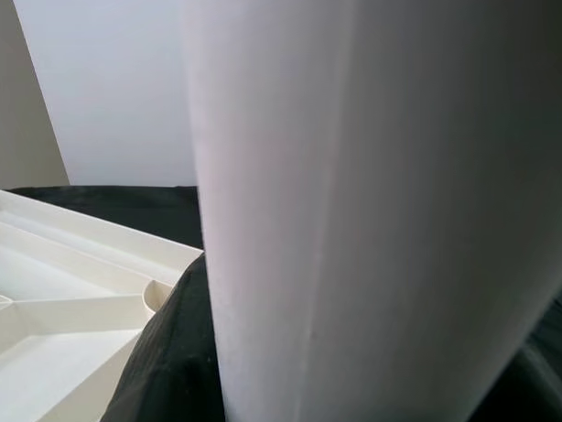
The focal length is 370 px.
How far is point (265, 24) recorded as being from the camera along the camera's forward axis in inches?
1.68

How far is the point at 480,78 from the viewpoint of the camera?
39 millimetres

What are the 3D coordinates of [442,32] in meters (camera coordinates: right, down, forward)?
(0.017, -0.018, 0.038)

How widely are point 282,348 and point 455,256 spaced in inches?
1.14

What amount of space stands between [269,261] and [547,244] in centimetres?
3.9

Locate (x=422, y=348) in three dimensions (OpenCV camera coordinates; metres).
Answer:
(0.021, 0.021, 0.055)

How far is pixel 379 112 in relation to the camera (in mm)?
41

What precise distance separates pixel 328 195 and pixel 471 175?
0.017 m

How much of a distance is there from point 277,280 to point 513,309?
36mm

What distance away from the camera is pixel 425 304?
0.052m

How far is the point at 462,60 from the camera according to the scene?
39 mm

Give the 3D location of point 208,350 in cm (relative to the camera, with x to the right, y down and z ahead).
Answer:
(-1.3, 2.4, 6.3)

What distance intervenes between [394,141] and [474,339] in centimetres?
3.5

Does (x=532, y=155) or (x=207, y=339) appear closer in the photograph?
(x=532, y=155)

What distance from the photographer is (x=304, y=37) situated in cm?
4.1

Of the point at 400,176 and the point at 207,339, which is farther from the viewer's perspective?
the point at 207,339

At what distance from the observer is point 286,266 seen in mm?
52

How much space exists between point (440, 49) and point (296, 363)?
0.048m

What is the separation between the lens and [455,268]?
0.049 meters

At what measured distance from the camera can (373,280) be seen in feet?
0.164

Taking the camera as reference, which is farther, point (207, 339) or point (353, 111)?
point (207, 339)
